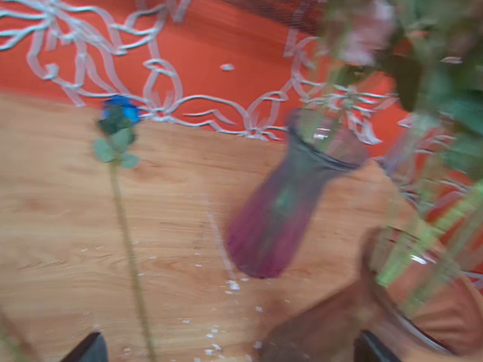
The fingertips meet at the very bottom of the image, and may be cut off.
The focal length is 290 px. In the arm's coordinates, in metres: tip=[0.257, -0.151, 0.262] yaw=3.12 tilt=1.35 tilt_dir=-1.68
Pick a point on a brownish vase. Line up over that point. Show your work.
Brownish vase: pixel (308, 351)
Going straight down, the gripper lands: below the image
Error right in the image ≈ 0.139 m
Error up in the image ≈ 0.070 m
Image right, in the arm's axes = (cos(yaw), sin(yaw)) = (cos(3.12), sin(3.12)) = (-1.000, 0.022)
Image up, in the arm's axes = (-sin(yaw), cos(yaw)) = (-0.022, -1.000)
Move = error right × image right + error up × image up = 0.139 × (-1.000, 0.022) + 0.070 × (-0.022, -1.000) = (-0.141, -0.067) m
Goal = tip + move = (0.257, -0.151) + (-0.141, -0.067) = (0.116, -0.218) m
Length of the move = √((-0.141)² + (-0.067)²) = 0.156 m
Lined up before moving (within 0.02 m)? 0.156 ≥ 0.02, so no
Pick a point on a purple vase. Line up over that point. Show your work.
Purple vase: pixel (268, 227)
Going straight down, the gripper lands: below the image
Error right in the image ≈ 0.118 m
Error up in the image ≈ 0.215 m
Image right, in the arm's axes = (cos(yaw), sin(yaw)) = (cos(3.12), sin(3.12)) = (-1.000, 0.022)
Image up, in the arm's axes = (-sin(yaw), cos(yaw)) = (-0.022, -1.000)
Move = error right × image right + error up × image up = 0.118 × (-1.000, 0.022) + 0.215 × (-0.022, -1.000) = (-0.123, -0.212) m
Goal = tip + move = (0.257, -0.151) + (-0.123, -0.212) = (0.134, -0.363) m
Length of the move = √((-0.123)² + (-0.212)²) = 0.245 m
Lined up before moving (within 0.02 m)? 0.245 ≥ 0.02, so no
